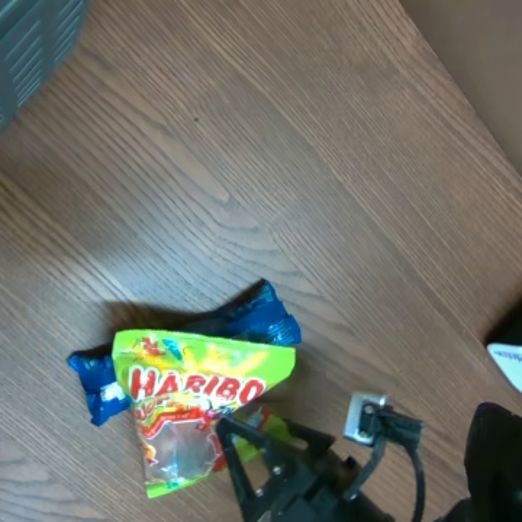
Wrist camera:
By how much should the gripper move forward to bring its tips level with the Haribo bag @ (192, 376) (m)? 0.225 m
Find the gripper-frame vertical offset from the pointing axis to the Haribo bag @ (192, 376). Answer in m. down by 0.174 m
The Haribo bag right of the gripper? no
